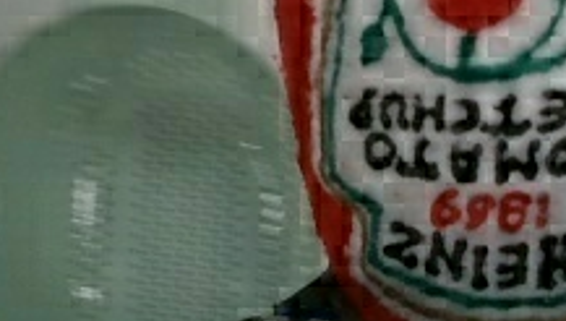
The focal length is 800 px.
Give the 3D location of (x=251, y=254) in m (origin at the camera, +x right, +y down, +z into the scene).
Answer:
(-0.016, 0.047, 0.406)

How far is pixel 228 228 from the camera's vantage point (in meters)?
0.408

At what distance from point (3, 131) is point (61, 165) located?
3.4 cm

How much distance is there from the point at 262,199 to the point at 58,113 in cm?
11.3

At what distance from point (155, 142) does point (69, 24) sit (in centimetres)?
7.5

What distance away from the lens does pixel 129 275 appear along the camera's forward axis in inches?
16.07

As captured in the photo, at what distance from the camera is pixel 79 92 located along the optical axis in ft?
1.370

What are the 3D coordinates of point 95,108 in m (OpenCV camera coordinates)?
(-0.096, -0.027, 0.417)

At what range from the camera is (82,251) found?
1.347 feet

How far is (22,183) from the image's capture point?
0.414m

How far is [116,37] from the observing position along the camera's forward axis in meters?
0.418

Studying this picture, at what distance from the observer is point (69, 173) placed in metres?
0.414

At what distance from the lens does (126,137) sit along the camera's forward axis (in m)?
0.415

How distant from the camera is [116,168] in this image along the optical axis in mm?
414

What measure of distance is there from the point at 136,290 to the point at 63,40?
13.3cm

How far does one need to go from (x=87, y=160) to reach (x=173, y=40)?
75 millimetres

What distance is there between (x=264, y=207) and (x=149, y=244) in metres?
0.060

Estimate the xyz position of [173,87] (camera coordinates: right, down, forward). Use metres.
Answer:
(-0.056, -0.038, 0.417)
